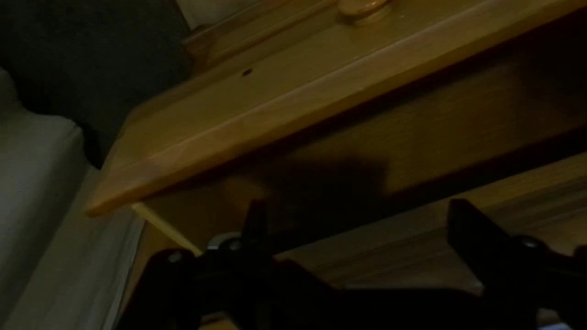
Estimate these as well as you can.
* **distance from camera to the point at (242, 142) (cm):** 22.8
* **farther from camera (the point at (53, 58) vs the point at (534, 203)):** point at (53, 58)
* **which nearer the point at (207, 220) or the point at (289, 56):** point at (289, 56)
* **depth at the point at (165, 202) (cm):** 31.5
* **the point at (278, 129) z-depth (cm):** 22.2
